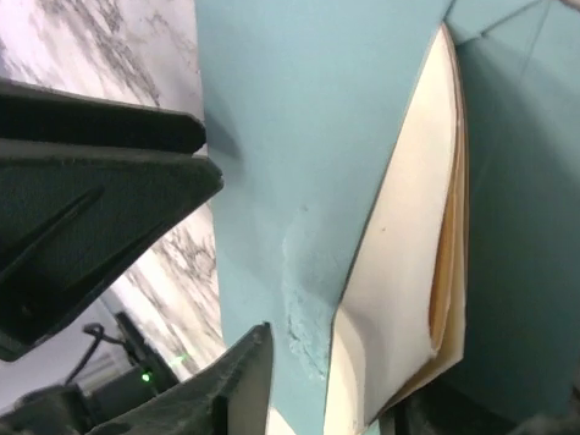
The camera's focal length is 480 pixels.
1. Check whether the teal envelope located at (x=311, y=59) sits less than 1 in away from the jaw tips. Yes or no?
no
